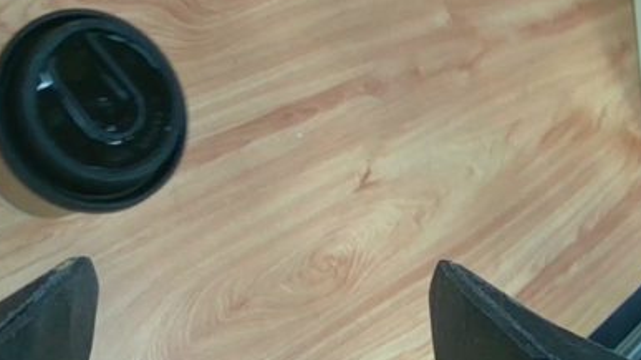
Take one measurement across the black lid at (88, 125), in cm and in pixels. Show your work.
Actual size ~ 8.4 cm
Edge pixels: (88, 10), (88, 211)
Size in the image = 211 - 10 = 201 px
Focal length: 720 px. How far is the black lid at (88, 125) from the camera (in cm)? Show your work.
Depth = focal length * actual size / size in the image = 720 * 8.4 / 201 = 30.1 cm
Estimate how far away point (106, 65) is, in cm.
30.4
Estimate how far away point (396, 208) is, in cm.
51.7
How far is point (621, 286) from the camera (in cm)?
64.4
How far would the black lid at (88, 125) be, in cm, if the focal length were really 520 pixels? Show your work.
Depth = focal length * actual size / size in the image = 520 * 8.4 / 201 = 21.7 cm
